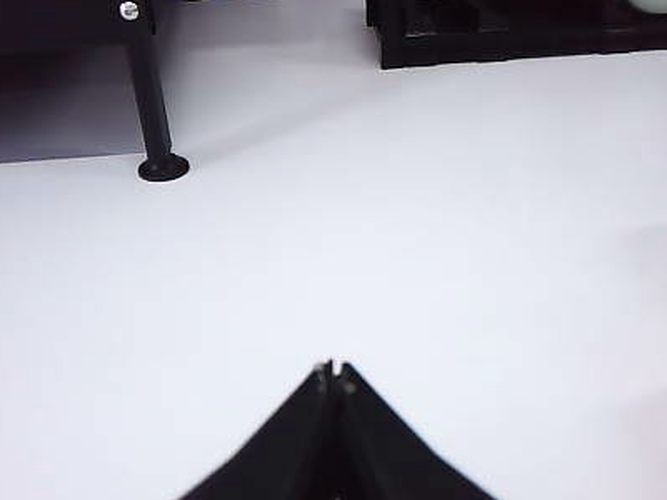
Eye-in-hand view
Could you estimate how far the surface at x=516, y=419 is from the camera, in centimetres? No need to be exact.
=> 27 cm
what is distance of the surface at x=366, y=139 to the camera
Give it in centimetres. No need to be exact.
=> 47 cm
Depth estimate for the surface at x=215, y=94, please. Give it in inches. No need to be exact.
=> 21 in
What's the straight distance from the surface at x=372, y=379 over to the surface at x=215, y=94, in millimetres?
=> 310 mm
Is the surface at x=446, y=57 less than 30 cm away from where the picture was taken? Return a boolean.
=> false
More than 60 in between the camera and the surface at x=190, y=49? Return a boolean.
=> false
